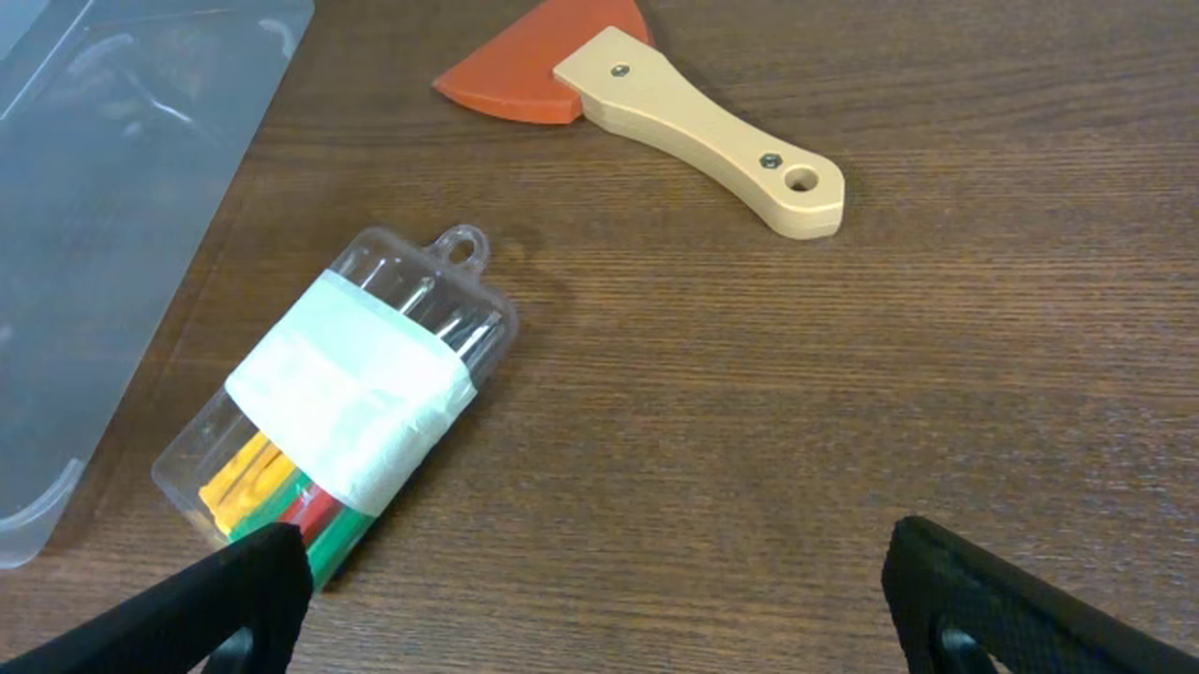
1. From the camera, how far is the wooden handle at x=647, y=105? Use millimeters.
228
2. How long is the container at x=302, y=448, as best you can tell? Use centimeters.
12.3
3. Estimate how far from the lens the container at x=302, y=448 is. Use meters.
0.175
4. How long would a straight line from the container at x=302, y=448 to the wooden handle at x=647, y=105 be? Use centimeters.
16.7
